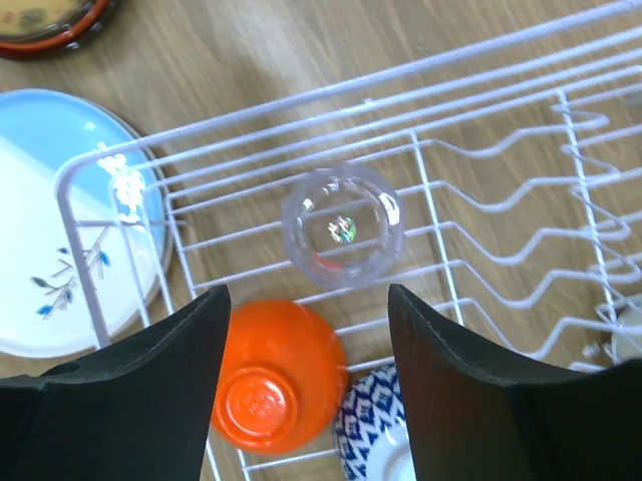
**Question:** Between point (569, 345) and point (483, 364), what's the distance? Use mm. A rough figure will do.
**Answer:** 293 mm.

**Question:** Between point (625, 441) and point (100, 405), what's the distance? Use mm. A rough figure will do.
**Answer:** 71 mm.

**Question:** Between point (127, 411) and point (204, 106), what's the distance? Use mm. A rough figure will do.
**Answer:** 290 mm.

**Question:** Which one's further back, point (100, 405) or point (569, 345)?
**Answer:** Point (569, 345).

